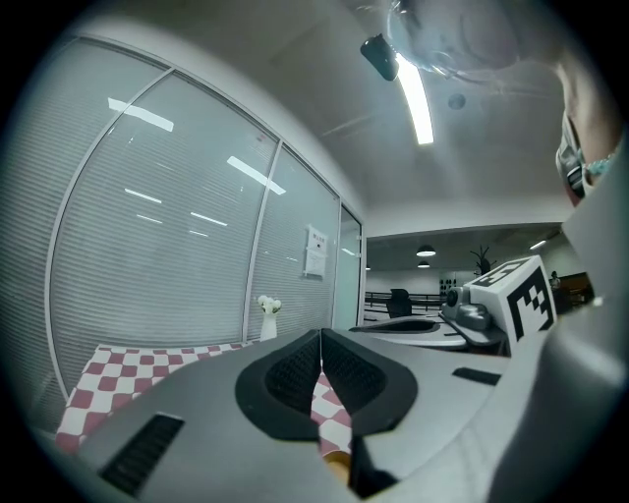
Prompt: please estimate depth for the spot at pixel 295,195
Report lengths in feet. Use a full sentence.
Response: Looking through the camera, the spot at pixel 295,195 is about 4.2 ft away.

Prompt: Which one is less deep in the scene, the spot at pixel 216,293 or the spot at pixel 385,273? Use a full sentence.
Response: From the camera's viewpoint, the closer of the spot at pixel 216,293 and the spot at pixel 385,273 is the spot at pixel 216,293.

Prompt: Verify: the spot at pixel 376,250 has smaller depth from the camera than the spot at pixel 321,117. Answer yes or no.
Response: no

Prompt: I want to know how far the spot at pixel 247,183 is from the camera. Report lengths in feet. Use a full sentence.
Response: The image puts the spot at pixel 247,183 at a depth of 3.0 ft.

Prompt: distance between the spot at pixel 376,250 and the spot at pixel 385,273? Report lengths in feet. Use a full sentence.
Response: Measured point to point, the spot at pixel 376,250 and the spot at pixel 385,273 are 2.6 ft apart.

